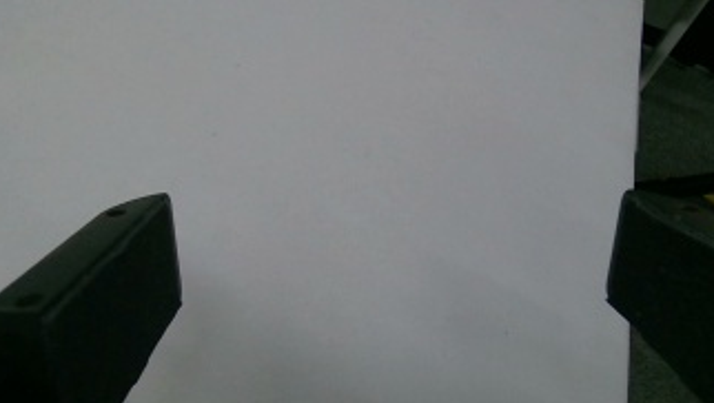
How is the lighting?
The lighting is rather dim, with soft shadows near the gripper.

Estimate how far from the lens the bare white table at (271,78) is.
around 0.208 metres

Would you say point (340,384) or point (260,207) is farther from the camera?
point (260,207)

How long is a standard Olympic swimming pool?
50 metres

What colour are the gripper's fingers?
The gripper's fingers are black.

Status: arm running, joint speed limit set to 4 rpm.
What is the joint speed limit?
4 rpm

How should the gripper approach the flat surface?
Slowly, without pressing into it.

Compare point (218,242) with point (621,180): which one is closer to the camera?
point (218,242)

